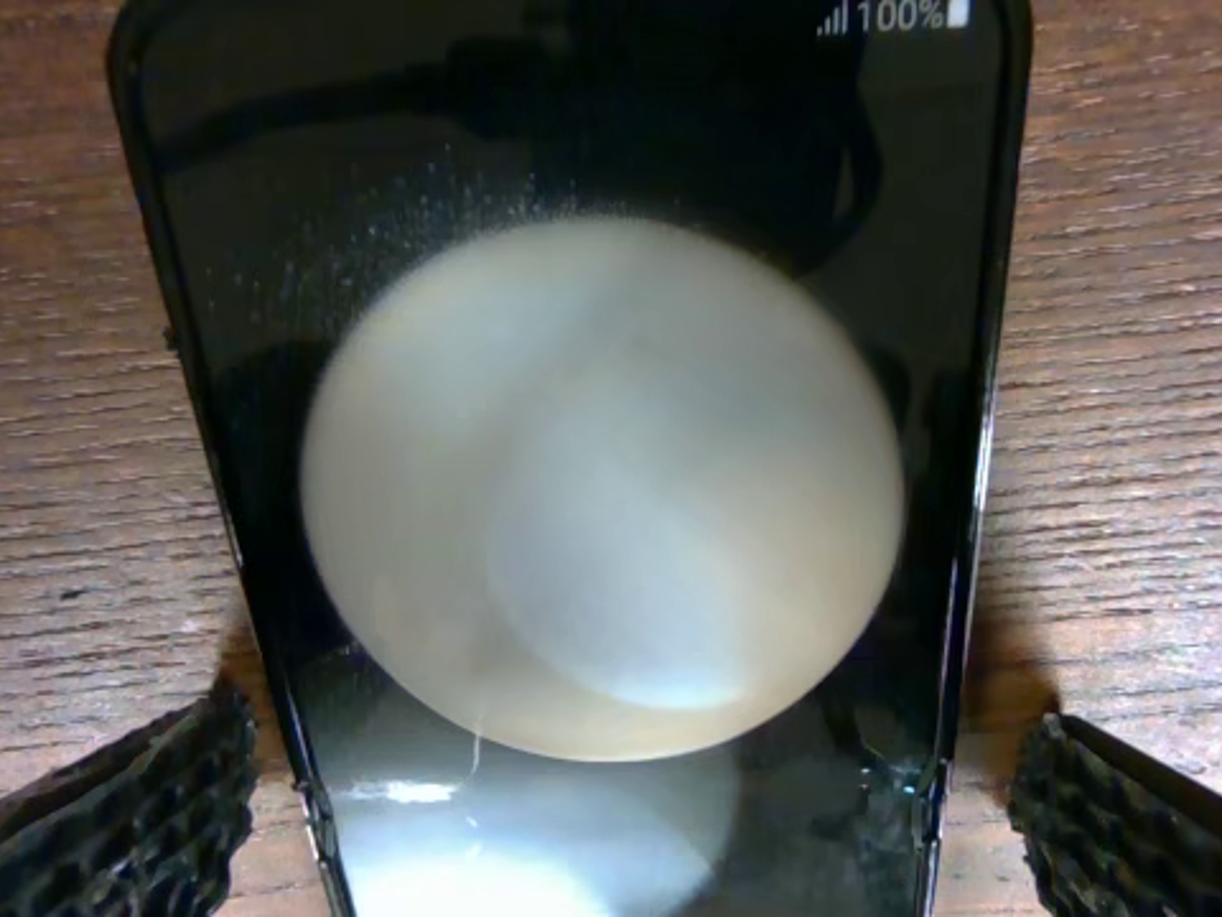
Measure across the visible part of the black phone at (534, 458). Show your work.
Real size ≈ 7.9 cm
Edge pixels: (210, 458), (986, 458)
Size in the image = 986 - 210 = 776 px
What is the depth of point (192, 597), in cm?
9.0
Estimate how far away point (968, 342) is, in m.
0.079
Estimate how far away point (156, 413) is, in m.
0.082
